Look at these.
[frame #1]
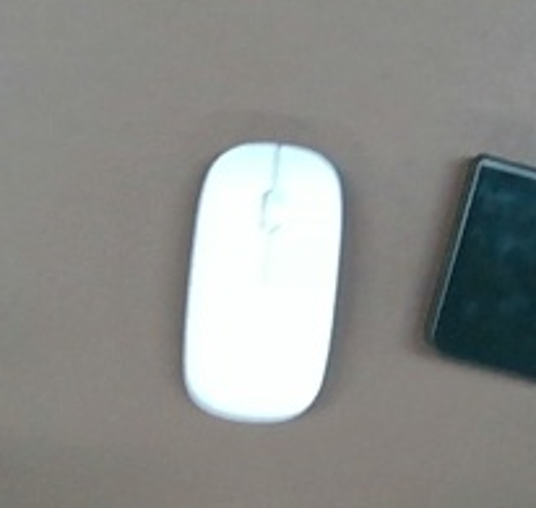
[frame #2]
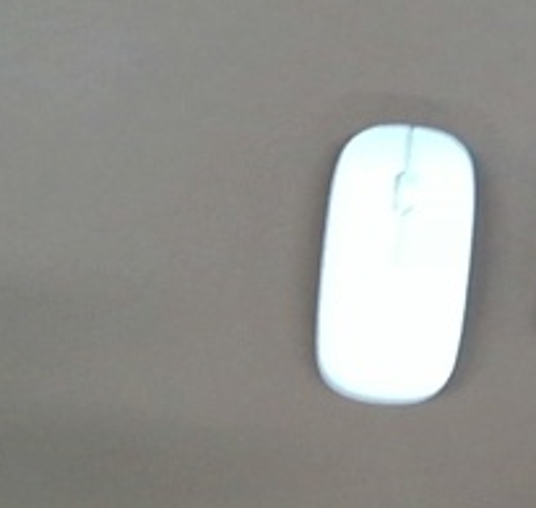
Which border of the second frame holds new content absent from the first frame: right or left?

left

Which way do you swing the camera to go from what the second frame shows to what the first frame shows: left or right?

right

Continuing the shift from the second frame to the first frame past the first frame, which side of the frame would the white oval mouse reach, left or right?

left

